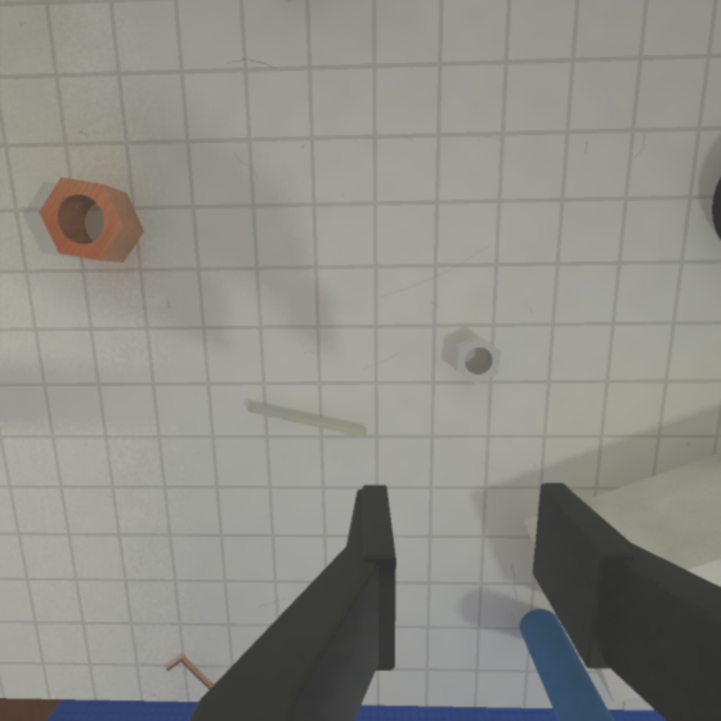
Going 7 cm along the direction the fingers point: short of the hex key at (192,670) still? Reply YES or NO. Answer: YES.
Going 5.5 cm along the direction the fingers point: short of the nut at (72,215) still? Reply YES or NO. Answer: YES.
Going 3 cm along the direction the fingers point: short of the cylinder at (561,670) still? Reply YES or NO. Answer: YES.
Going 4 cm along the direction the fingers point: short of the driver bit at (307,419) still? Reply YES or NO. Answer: YES.
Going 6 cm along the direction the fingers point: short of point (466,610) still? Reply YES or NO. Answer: YES.
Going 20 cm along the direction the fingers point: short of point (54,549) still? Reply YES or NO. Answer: NO.
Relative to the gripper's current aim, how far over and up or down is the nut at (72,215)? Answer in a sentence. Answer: Shift it 15.5 cm left and 8.7 cm up.
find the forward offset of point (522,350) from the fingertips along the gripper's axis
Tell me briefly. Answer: 10.6 cm ahead.
